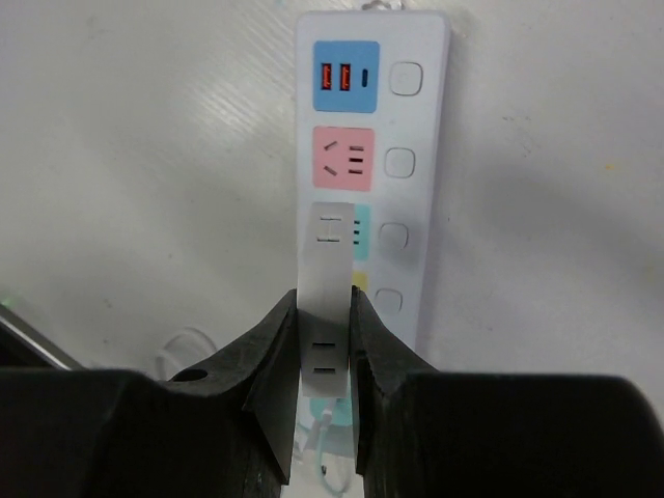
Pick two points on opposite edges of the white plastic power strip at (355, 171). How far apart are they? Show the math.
True span: about 7.5 cm
Opposite edges: (298, 166), (433, 180)
Apparent span = sqrt((433 - 298)^2 + (180 - 166)^2) = 136 px
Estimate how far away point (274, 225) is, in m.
0.280
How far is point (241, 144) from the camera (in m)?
0.265
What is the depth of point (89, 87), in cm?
27.6
